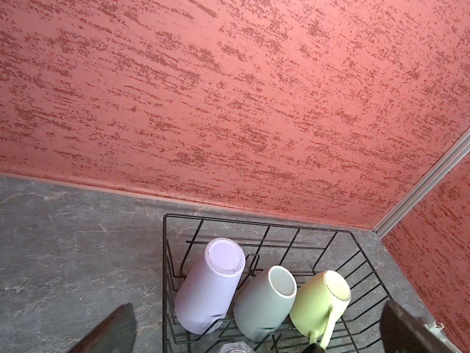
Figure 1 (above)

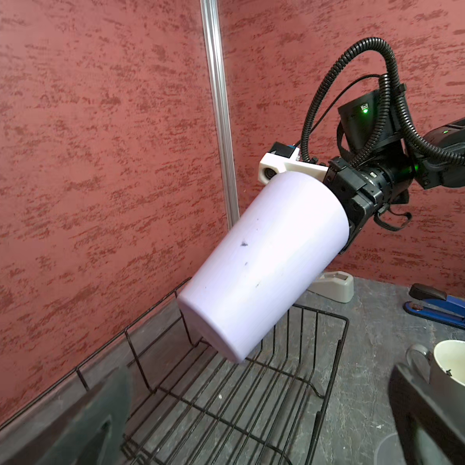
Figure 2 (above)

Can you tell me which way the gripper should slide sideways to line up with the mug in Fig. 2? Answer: Right
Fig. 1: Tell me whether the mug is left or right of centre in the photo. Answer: Right
